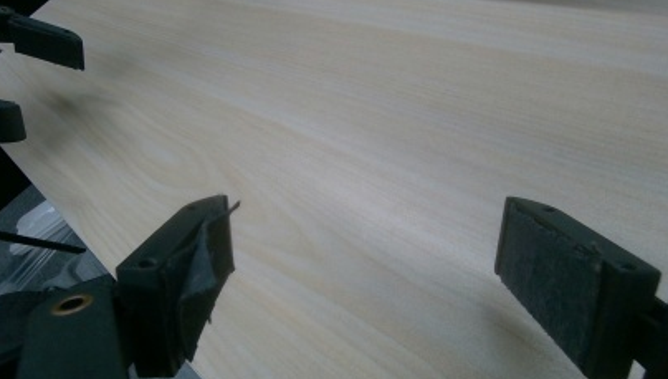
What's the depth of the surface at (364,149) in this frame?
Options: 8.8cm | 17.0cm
17.0cm
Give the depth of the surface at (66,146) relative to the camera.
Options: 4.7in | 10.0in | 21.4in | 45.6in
10.0in
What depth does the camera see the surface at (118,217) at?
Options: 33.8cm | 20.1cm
20.1cm
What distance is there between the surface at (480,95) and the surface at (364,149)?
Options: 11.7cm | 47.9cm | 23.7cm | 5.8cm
5.8cm
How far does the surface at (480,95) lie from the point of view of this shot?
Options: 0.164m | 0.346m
0.164m
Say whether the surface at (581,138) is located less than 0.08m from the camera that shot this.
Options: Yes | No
No
